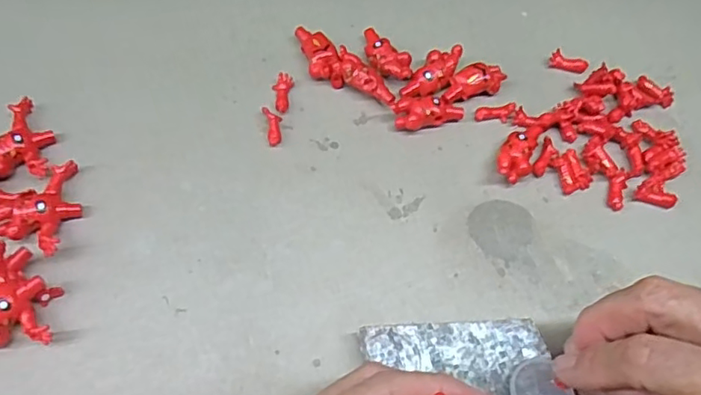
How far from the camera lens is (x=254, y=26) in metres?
0.354

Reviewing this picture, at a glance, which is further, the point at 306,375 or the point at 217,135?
the point at 217,135

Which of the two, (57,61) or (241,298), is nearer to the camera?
(241,298)

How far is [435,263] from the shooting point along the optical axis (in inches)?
11.57

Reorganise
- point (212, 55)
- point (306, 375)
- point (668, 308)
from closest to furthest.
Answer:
point (668, 308) → point (306, 375) → point (212, 55)

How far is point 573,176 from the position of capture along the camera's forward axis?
1.027 ft

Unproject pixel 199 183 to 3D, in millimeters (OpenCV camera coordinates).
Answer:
(-79, -7, 303)

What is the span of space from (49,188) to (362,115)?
168 millimetres

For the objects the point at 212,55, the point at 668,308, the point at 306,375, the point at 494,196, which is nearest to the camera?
the point at 668,308

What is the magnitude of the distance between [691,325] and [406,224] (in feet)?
0.452

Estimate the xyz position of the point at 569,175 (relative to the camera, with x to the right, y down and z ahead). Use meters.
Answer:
(0.118, -0.012, 0.313)

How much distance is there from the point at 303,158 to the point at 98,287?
4.78 inches

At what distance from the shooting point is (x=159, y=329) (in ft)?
0.878

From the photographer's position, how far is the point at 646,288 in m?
0.216

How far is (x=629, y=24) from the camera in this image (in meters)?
0.374

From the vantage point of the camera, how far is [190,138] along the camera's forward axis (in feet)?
1.035

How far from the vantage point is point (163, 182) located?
0.302 metres

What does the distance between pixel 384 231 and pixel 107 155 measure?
15.4cm

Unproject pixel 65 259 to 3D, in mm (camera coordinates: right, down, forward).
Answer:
(-140, 31, 284)

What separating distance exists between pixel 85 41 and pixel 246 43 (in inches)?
3.79

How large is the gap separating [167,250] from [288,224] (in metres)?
0.061

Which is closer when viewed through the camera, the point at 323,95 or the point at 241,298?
the point at 241,298

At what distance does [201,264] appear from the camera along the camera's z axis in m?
0.283
